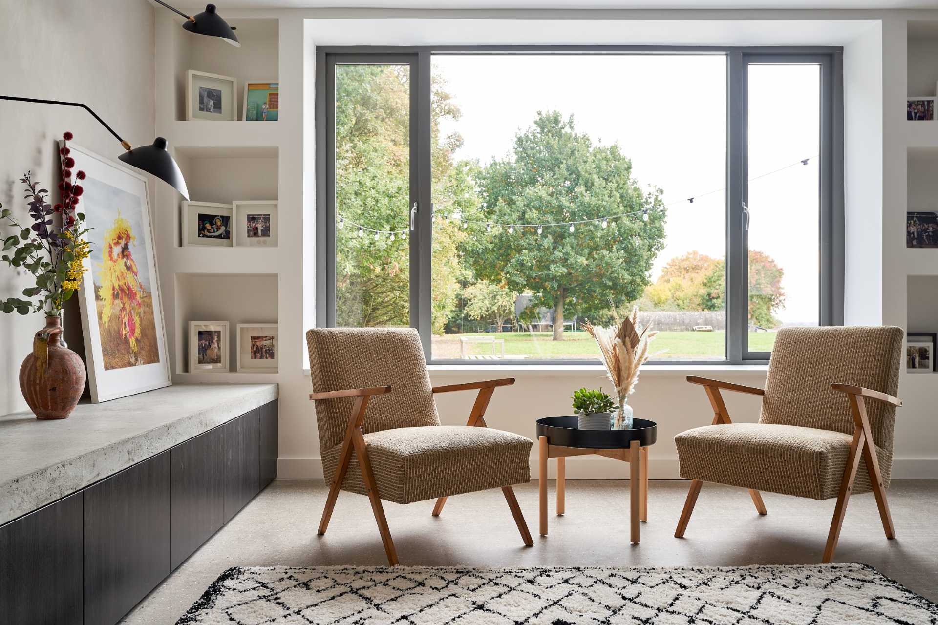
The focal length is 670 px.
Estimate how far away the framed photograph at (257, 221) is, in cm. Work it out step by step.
Opposite edges: (255, 200), (255, 246)
Actual size ≈ 27.0 cm
Apparent size = 246 - 200 = 46 px
Depth = focal length · actual size / apparent size = 670 · 27.0 / 46 = 393.3 cm
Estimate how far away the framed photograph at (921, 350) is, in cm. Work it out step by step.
Opposite edges: (921, 332), (921, 372)
Actual size ≈ 23.4 cm
Apparent size = 372 - 332 = 40 px
Depth = focal length · actual size / apparent size = 670 · 23.4 / 40 = 391.9 cm
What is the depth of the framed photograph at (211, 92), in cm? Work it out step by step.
Opposite edges: (186, 95), (237, 95)
Actual size ≈ 29.5 cm
Apparent size = 237 - 186 = 51 px
Depth = focal length · actual size / apparent size = 670 · 29.5 / 51 = 387.5 cm
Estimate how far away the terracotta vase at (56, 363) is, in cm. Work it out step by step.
Opposite edges: (60, 318), (24, 398)
Actual size ≈ 30.5 cm
Apparent size = √((60 - 24)² + (398 - 318)²) = 88 px
Depth = focal length · actual size / apparent size = 670 · 30.5 / 88 = 232.2 cm
